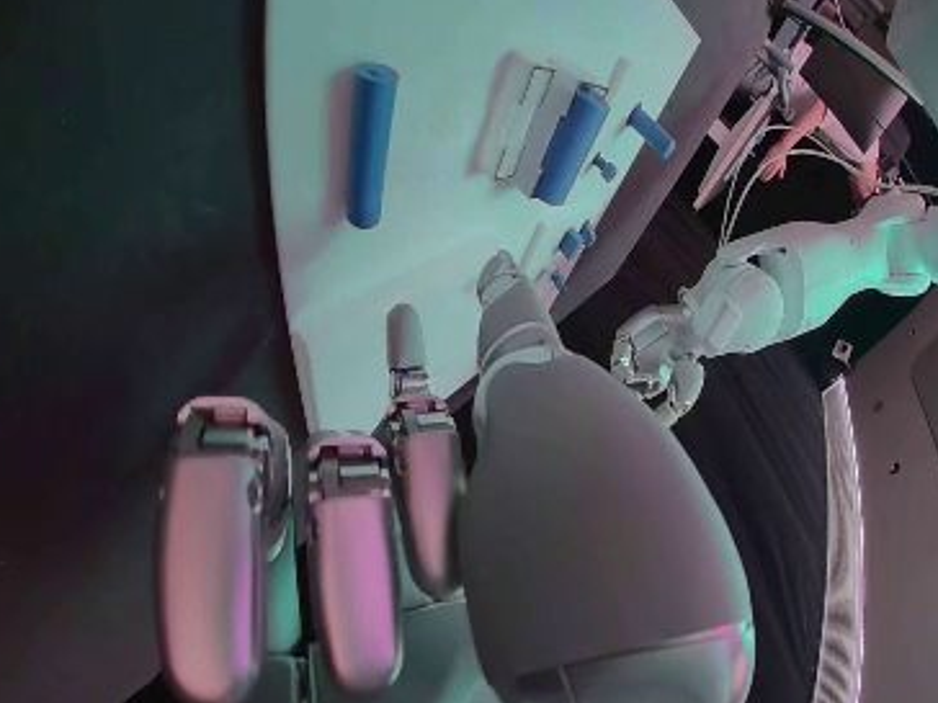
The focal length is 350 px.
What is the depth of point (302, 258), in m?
0.130
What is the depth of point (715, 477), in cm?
117.4
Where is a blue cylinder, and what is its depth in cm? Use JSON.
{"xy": [372, 86], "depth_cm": 8.8}
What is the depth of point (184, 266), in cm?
9.1
